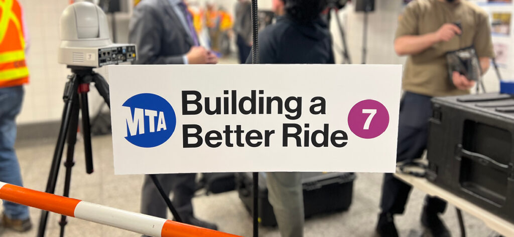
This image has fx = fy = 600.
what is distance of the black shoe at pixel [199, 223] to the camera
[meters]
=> The estimated depth of the black shoe at pixel [199, 223] from the camera is 4.336 m.
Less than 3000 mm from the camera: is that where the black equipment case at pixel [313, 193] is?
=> nope
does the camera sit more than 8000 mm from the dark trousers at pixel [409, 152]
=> nope
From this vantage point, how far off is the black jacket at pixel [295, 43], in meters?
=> Looking through the camera, the black jacket at pixel [295, 43] is about 3.485 m away.
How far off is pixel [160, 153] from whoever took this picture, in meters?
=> In camera coordinates, pixel [160, 153] has a depth of 2.662 m.
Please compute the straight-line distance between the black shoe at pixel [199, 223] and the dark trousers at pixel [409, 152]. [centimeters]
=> Between the black shoe at pixel [199, 223] and the dark trousers at pixel [409, 152], the distance is 158.0 cm.
